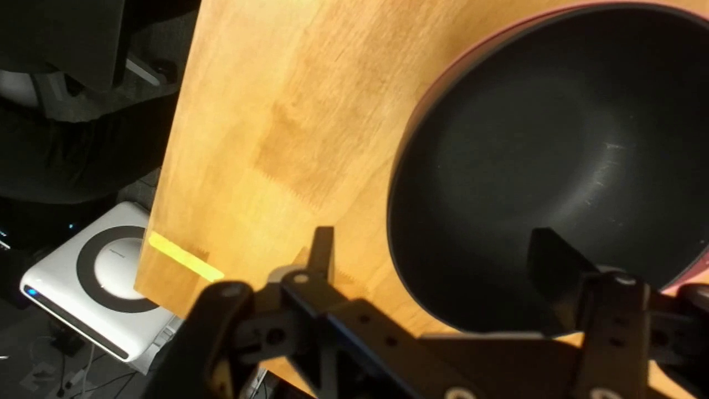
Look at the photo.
Is the spot at [332, 77] at less than 20 inches from the camera?
yes
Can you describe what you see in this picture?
My black gripper is over a wooden table holding a large bowl with a black inside and a reddish outside, and a white device with a dark ring on top sits beyond the table's edge.
Depth of the black bowl at [515, 144] from the viewer in inches? Tell me briefly.
9.9 inches.
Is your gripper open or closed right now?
My gripper is open.
The black bowl at [515, 144] to the spot at [96, 271], how far in inches? Tell me briefly.
About 60.1 inches, straight-line.
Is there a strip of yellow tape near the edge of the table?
Yes, there is a yellow strip near the table's edge.
